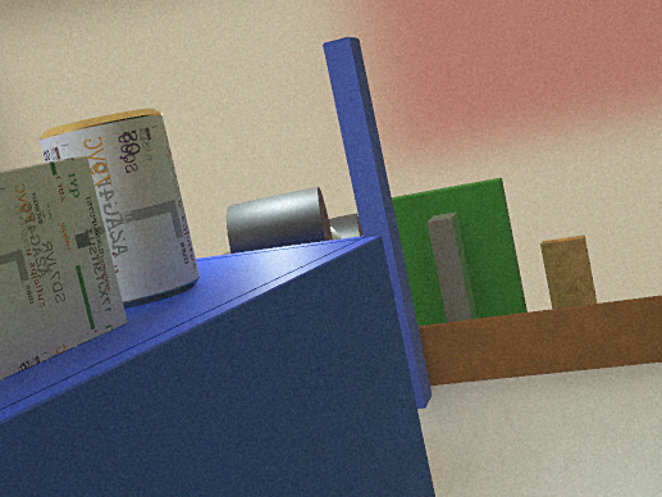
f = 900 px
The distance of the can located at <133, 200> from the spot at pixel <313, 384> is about 14.5 cm.
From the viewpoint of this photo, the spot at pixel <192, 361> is 41.5 cm away.
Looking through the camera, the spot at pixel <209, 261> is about 64.7 cm away.
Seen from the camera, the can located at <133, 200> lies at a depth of 50.6 cm.
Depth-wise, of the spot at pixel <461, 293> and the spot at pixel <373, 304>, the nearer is the spot at pixel <373, 304>.
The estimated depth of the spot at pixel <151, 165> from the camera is 51.3 cm.
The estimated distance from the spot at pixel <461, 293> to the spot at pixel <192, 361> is 240.0 cm.
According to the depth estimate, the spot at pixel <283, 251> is 61.7 cm from the camera.
